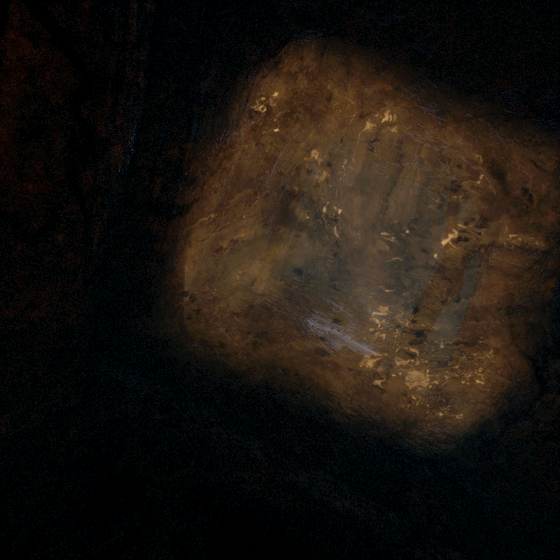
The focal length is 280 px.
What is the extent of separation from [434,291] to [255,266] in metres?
5.03

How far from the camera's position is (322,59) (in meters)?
4.16

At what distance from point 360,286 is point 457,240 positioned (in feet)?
18.1

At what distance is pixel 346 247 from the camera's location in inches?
456

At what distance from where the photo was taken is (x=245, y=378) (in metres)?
3.86

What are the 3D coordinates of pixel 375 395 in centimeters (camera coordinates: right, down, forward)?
(161, 195, 471)

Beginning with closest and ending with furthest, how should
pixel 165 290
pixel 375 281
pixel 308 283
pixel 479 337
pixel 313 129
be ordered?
pixel 165 290, pixel 479 337, pixel 313 129, pixel 308 283, pixel 375 281

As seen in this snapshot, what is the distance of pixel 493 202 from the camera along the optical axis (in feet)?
18.0

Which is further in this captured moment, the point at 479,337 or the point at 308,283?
the point at 308,283

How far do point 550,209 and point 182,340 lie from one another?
5975 millimetres

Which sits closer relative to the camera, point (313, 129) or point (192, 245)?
point (192, 245)

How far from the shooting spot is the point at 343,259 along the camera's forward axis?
1164 centimetres

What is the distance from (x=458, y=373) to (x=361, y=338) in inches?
88.2

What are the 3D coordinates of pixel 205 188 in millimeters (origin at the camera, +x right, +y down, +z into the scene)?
(-1130, -1382, 4230)

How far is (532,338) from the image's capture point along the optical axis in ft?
12.8

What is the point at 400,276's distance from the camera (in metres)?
11.7

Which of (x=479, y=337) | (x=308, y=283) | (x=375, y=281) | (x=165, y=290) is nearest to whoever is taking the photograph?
(x=165, y=290)

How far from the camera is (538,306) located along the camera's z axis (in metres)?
3.91

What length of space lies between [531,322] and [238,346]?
4.33 m

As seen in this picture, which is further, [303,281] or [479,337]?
[303,281]

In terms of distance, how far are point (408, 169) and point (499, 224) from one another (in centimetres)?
295

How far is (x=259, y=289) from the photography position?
7551 mm

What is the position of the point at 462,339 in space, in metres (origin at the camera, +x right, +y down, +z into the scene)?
(3.60, 1.18, 5.53)
